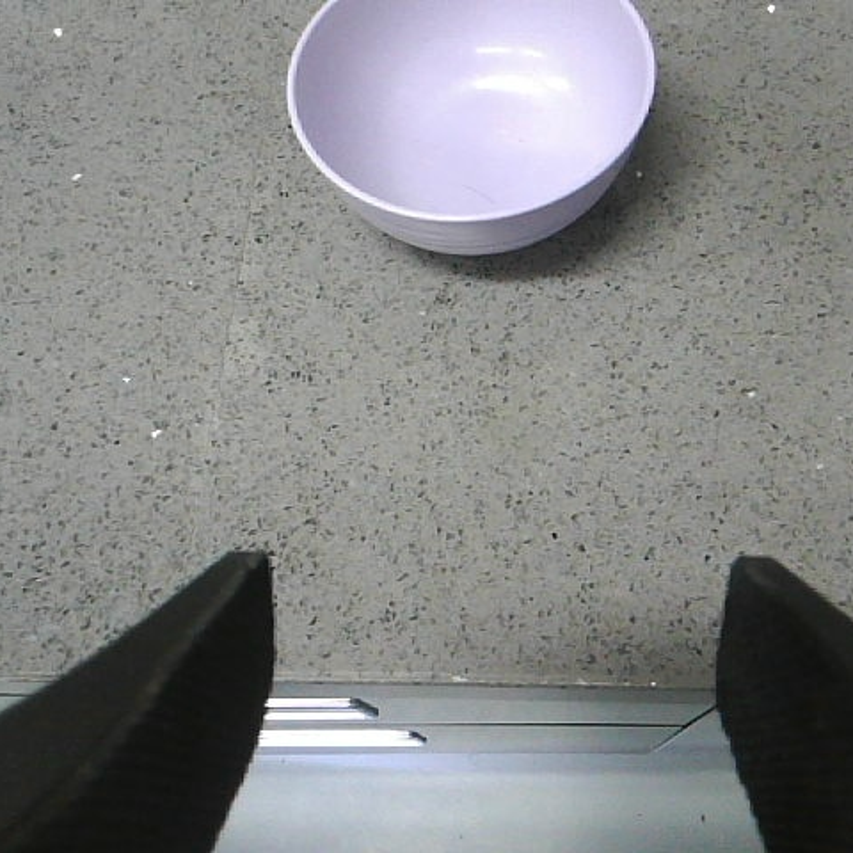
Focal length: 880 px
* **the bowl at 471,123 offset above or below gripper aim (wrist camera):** up by 0.046 metres
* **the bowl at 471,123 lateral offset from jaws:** left by 0.009 metres
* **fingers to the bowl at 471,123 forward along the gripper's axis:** 0.280 metres
